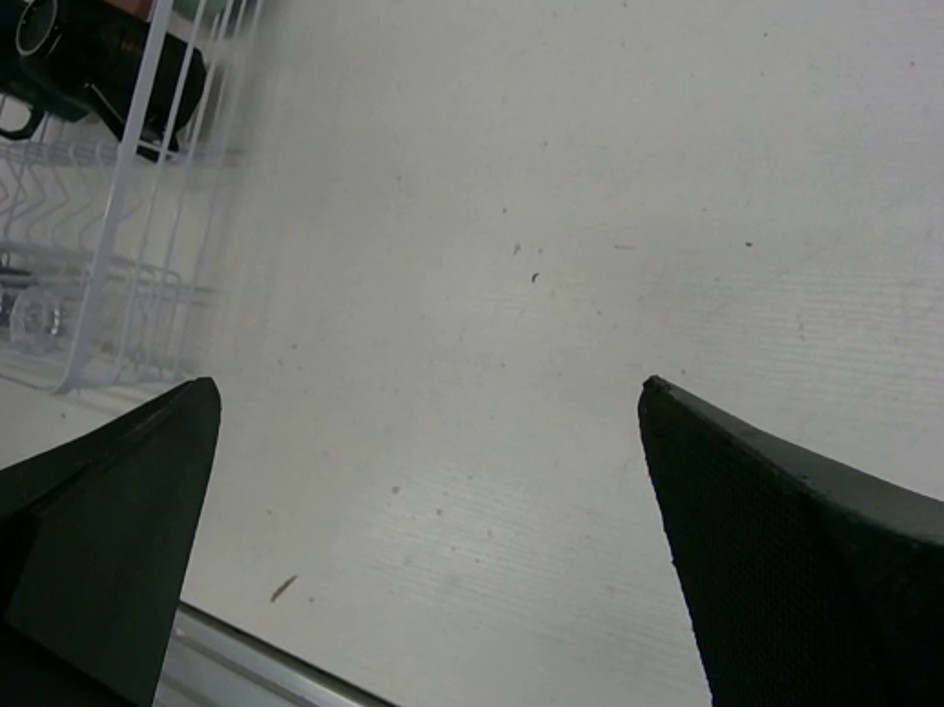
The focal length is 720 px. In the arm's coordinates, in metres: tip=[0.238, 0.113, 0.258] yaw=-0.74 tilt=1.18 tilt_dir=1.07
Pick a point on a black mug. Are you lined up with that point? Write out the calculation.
Black mug: at (81, 46)
Where the gripper would land if it went straight down: (677, 419)
Error right in the picture ≈ -0.338 m
Error up in the picture ≈ 0.247 m
Picture right, in the arm's axes = (cos(yaw), sin(yaw)) = (cos(-0.74), sin(-0.74)) = (0.738, -0.674)
Picture up, in the arm's axes = (-sin(yaw), cos(yaw)) = (0.674, 0.738)
Move = error right × picture right + error up × picture up = -0.338 × (0.738, -0.674) + 0.247 × (0.674, 0.738) = (-0.083, 0.410) m
New position = tip + move = (0.238, 0.113) + (-0.083, 0.410) = (0.155, 0.523) m
Distance to move = √((-0.083)² + 0.410²) = 0.418 m
Lined up (within 0.02 m)? 0.418 ≥ 0.02, so no
